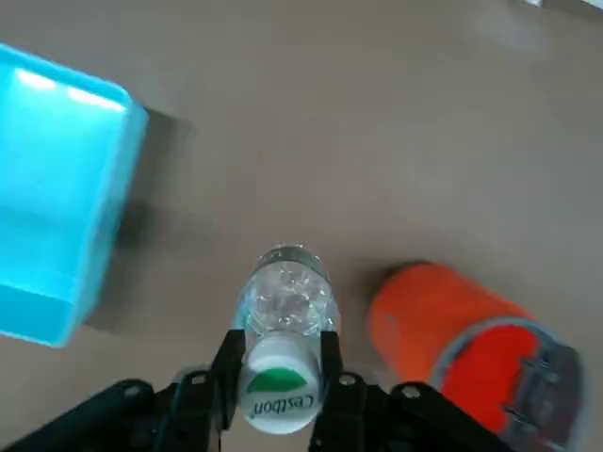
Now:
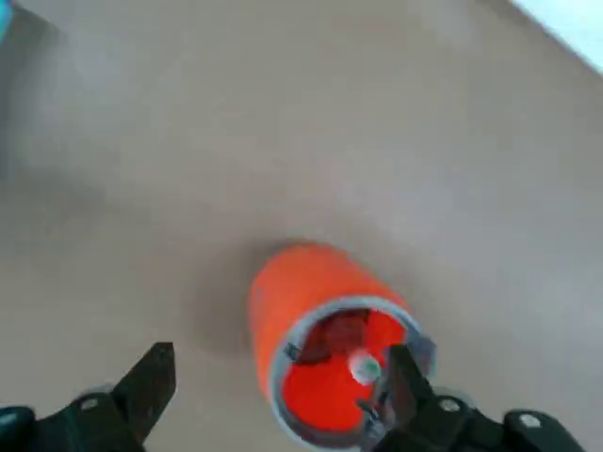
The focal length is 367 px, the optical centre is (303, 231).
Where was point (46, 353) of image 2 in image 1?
hidden
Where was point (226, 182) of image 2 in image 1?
[320, 210]
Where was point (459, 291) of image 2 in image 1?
[547, 274]
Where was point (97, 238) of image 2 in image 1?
[217, 278]
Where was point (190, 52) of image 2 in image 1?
[274, 101]
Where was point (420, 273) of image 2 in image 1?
[507, 263]
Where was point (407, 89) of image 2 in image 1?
[473, 94]
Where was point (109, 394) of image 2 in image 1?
on the gripper
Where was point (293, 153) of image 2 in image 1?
[376, 174]
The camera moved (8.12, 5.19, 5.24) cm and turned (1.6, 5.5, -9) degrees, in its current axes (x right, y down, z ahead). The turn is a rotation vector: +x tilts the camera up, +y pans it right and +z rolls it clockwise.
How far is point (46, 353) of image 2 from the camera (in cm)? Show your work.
Same point in image 1: hidden, so can't triangulate
Depth ≈ 49.5 cm
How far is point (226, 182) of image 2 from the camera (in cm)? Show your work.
Same point in image 1: (320, 210)
Lens distortion: small
Without the rotation = (320, 210) rotated by (-1.6, -5.5, 9) degrees = (287, 220)
Disparity in x = 287 - 226 = 61 px
Pixels from centre = 287 - 303 = -16 px
Depth = (focal length * move right - pixels from centre * move ahead) / disparity = (367 * 8.12 - (-16) * 5.24) / 61 = (2980.04 - (-83.84)) / 61 = 3063.88 / 61 = 50.2 cm
